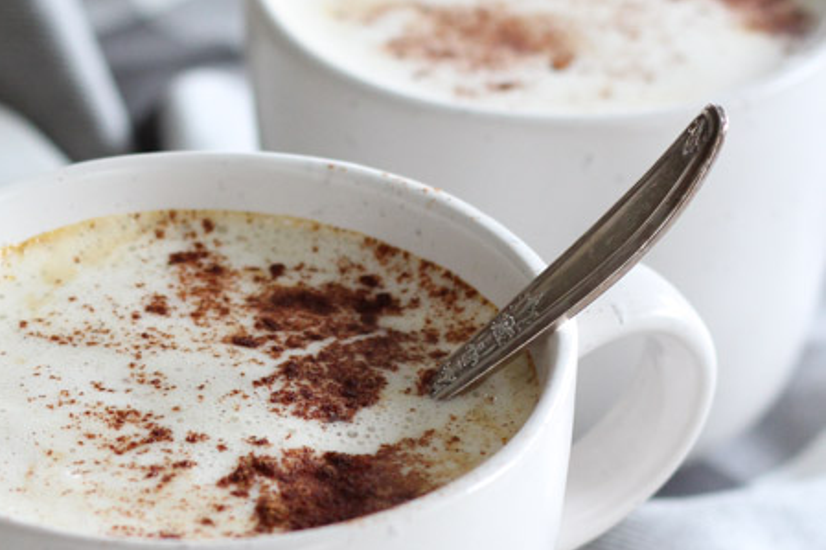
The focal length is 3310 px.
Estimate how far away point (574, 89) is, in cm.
54.4
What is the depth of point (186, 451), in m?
0.44
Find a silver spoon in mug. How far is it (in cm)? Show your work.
Location: (589, 258)
Opposite edges: (436, 398), (725, 127)
Span in the image = sqrt((725 - 436)^2 + (398 - 127)^2) = 396 px
Physical span: about 5.3 cm
Distance = focal length * physical span / span in the image = 3310 * 5.3 / 396 = 44.3 cm
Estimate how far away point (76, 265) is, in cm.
47.9
